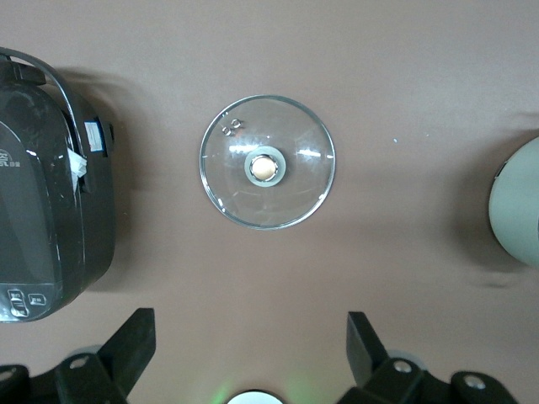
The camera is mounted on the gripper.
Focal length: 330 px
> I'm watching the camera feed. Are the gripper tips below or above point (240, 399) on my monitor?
above
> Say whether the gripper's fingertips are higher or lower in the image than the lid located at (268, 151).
lower
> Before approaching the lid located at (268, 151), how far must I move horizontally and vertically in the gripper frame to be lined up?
right 0.3 centimetres and up 11.8 centimetres
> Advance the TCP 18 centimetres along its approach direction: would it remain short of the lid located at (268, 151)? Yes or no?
yes
